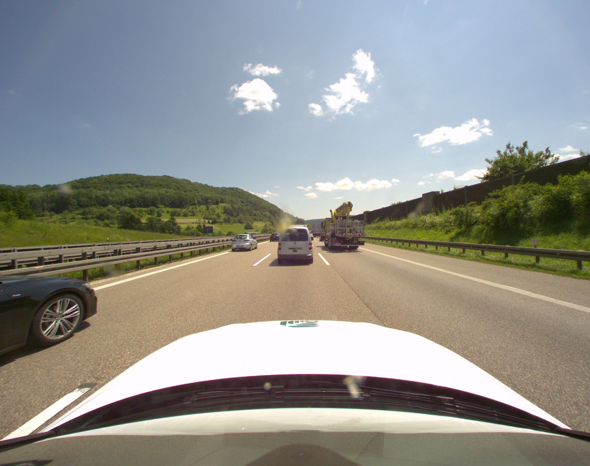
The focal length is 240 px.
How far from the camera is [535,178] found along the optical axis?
54.2ft

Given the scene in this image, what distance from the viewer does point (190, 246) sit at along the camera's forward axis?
60.2ft

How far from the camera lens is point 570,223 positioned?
1155 centimetres

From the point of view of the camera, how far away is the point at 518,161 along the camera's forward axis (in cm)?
1969

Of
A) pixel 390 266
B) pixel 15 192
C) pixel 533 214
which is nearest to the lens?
pixel 390 266

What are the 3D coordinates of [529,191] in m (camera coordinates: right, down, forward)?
(13.50, -2.37, 13.54)

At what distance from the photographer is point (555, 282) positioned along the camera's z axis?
638 cm

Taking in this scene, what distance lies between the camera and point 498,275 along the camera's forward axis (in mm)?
7566

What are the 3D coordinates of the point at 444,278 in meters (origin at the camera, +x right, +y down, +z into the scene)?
(4.59, 1.39, 7.27)

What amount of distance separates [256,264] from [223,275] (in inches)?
113

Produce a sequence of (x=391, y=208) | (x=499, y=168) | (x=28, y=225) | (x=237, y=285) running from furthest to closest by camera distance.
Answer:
(x=391, y=208)
(x=28, y=225)
(x=499, y=168)
(x=237, y=285)

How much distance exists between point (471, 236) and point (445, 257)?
6.36 m

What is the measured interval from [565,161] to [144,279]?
77.7ft

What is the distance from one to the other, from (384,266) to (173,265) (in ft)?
32.1

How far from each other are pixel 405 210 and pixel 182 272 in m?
34.4

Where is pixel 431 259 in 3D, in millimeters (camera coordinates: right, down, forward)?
(6988, 1321, 12067)

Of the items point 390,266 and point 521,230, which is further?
point 521,230

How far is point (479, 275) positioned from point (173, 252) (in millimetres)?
13864

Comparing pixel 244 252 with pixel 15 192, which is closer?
pixel 244 252

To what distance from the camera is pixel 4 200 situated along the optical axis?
50951mm

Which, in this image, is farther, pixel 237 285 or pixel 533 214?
pixel 533 214

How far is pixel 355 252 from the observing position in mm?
16446

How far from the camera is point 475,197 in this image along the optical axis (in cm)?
2206
